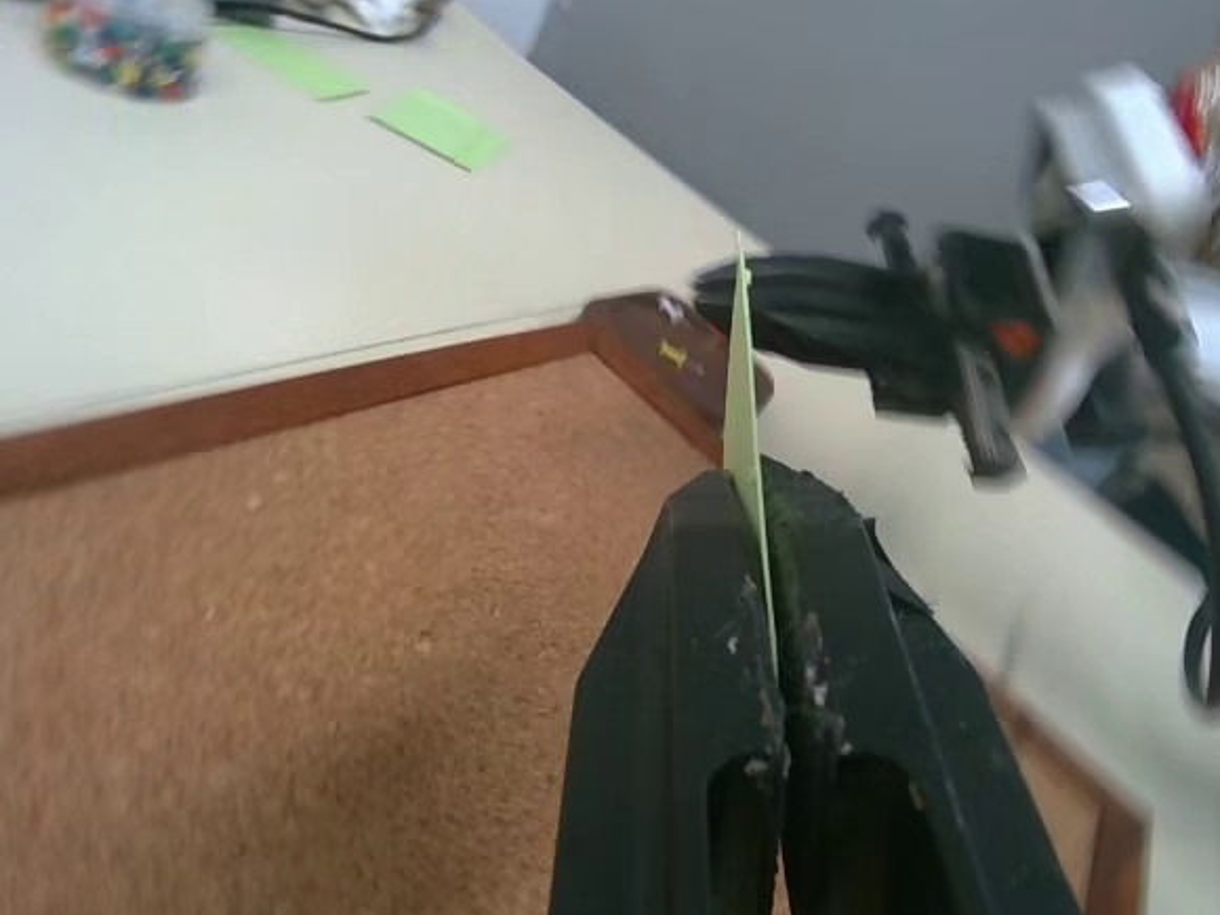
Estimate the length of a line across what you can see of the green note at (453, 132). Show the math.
True size ≈ 6.8 cm
Endpoints: (396, 102), (496, 155)
Apparent size = √((496 − 396)² + (155 − 102)²) = 113 px
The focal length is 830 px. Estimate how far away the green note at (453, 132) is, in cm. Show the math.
Depth = focal length × true size / apparent size = 830 × 6.8 / 113 = 49.9 cm
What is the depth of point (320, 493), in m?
0.226
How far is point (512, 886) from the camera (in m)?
0.171
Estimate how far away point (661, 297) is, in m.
0.428
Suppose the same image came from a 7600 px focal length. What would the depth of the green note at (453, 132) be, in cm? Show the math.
Depth = focal length × true size / apparent size = 7600 × 6.8 / 113 = 457.3 cm
